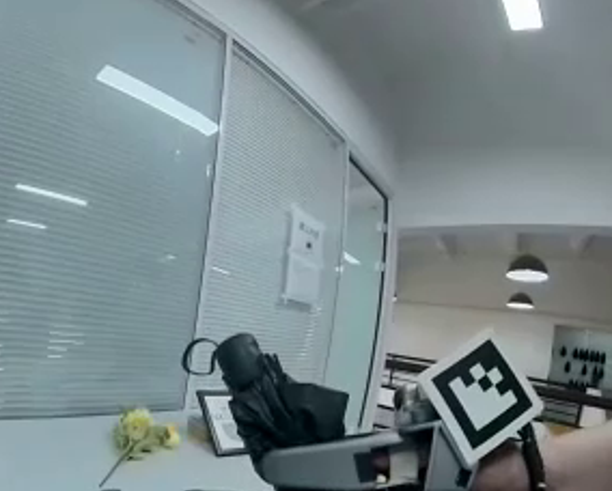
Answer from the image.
Prompt: How much farther from the camera is pixel 324,248 than the umbrella near 281,403 in feet? Reply in plain English.
Response: 6.0 feet.

Prompt: camera to pixel 388,82 distance pls
In feet, please. Reply in plain English.
Response: It's 11.0 feet away.

Prompt: Need depth of pixel 291,246 from the camera. In feet, please. Reply in plain English.
Response: 5.7 feet.

